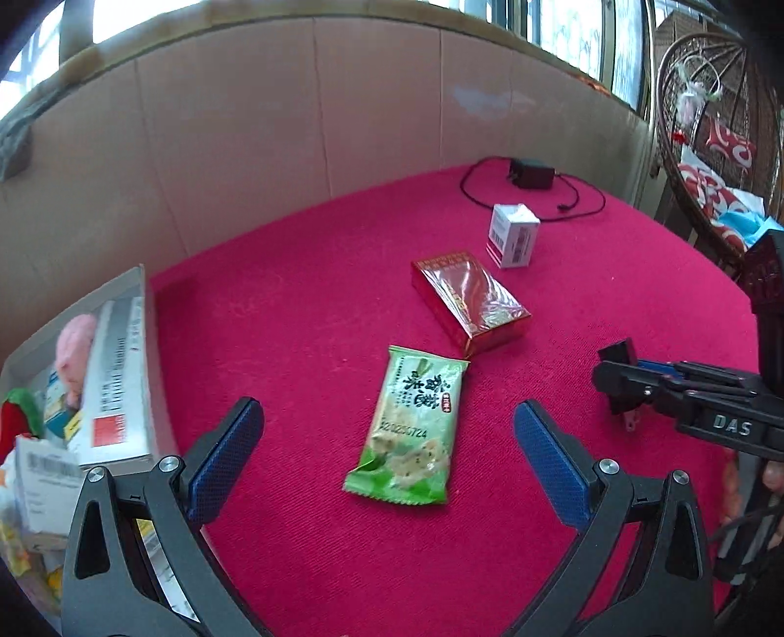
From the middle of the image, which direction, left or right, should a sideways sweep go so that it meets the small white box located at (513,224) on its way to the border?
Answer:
Right.
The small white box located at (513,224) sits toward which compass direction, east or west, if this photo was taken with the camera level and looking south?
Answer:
West.
